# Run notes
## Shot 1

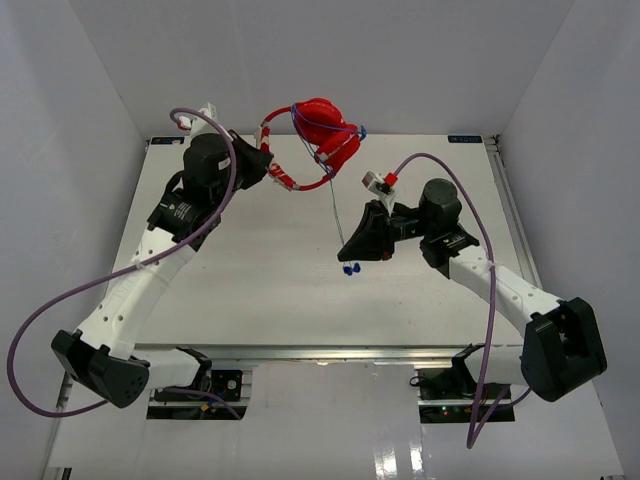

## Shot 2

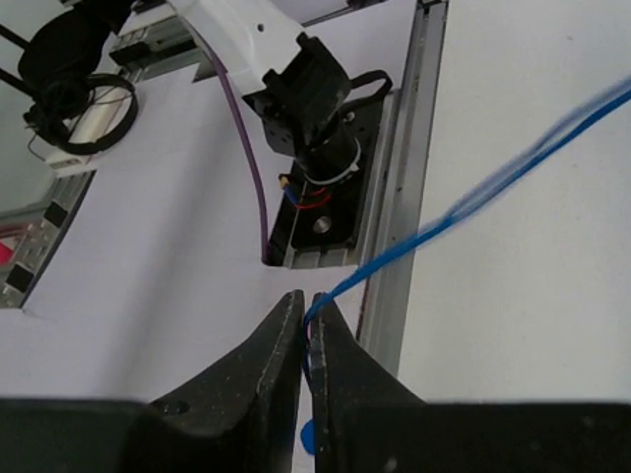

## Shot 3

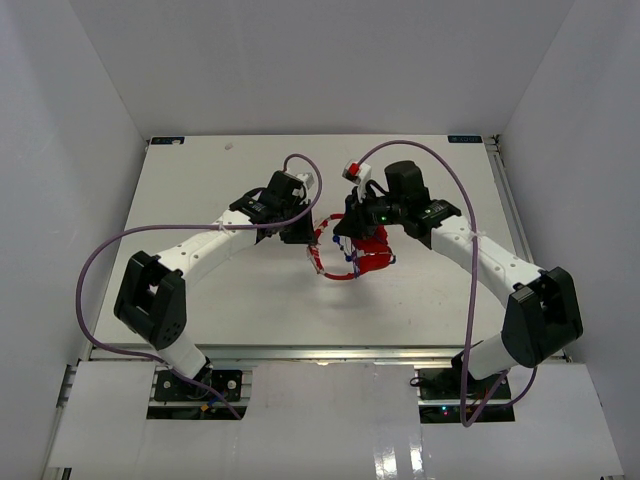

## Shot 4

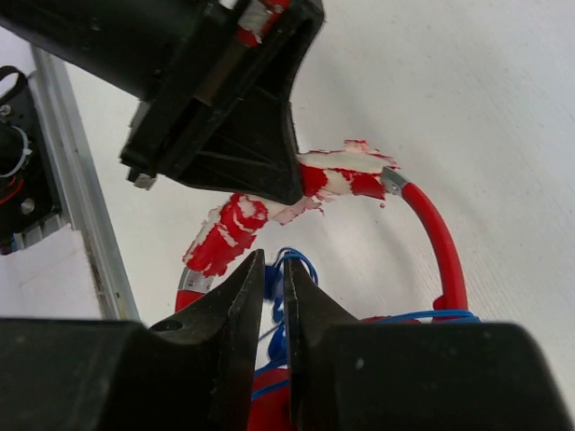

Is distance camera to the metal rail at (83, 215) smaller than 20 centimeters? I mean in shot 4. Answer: no
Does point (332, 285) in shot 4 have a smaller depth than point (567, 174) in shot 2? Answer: yes
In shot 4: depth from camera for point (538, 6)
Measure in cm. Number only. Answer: 31.2
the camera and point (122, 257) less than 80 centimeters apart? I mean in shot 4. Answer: yes
